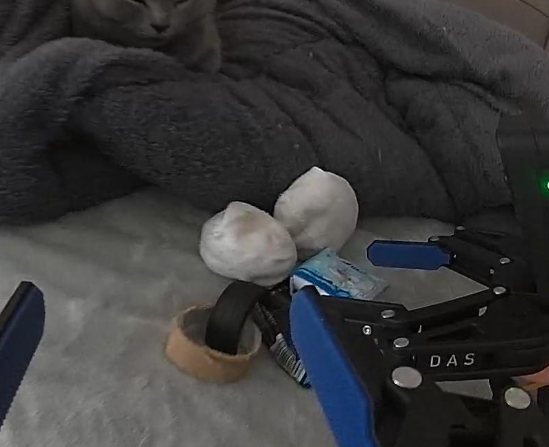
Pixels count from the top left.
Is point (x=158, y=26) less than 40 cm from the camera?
yes
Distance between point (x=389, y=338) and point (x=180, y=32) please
roughly 25.9 cm
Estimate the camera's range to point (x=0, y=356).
roughly 7.6 cm
